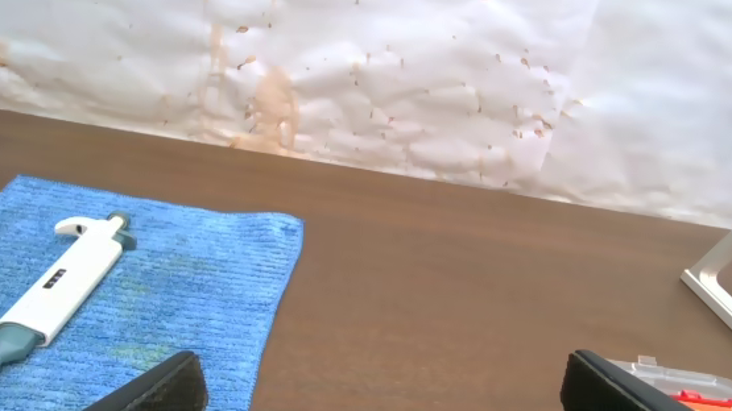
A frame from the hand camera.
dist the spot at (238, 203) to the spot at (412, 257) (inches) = 7.9
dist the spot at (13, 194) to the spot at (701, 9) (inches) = 31.8
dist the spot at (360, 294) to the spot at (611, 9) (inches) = 18.8
